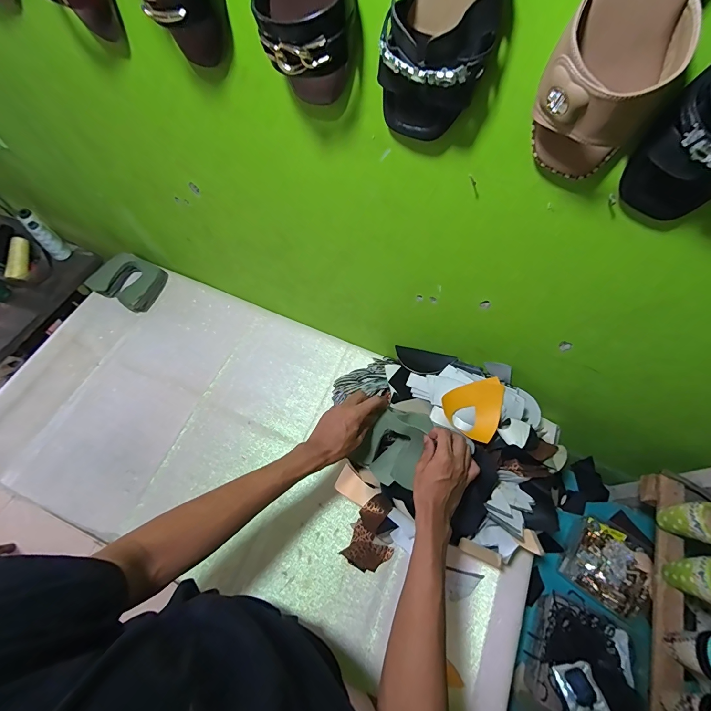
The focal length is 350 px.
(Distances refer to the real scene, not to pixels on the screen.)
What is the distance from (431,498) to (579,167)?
1.405 ft

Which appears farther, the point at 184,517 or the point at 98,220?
the point at 98,220

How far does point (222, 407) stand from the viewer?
0.81 m

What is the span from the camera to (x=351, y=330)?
0.88m

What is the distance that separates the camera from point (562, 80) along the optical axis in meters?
0.27

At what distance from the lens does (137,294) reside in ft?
2.98

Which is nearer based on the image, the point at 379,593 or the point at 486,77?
the point at 486,77

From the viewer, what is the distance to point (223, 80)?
0.44 metres

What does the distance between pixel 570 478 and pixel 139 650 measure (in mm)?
943

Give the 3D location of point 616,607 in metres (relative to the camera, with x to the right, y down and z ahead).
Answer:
(0.531, 0.512, 0.719)

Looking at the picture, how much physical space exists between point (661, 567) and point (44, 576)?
0.84m

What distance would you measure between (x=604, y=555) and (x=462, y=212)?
2.581 ft

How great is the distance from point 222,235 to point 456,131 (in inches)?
20.69

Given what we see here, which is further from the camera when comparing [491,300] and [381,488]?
[381,488]

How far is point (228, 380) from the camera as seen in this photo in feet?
2.75

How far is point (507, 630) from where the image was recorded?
0.63 meters

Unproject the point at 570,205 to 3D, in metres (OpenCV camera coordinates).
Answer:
(0.239, -0.166, 0.393)

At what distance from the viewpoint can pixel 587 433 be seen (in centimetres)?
81.6

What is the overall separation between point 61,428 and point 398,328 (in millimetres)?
764

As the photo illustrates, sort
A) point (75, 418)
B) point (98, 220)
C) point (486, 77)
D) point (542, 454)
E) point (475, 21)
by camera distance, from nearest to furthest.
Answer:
point (475, 21) → point (486, 77) → point (542, 454) → point (75, 418) → point (98, 220)

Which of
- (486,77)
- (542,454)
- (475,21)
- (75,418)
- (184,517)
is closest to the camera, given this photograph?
(475,21)

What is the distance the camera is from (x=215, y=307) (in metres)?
0.94

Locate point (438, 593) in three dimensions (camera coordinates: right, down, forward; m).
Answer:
(0.104, 0.296, 0.440)
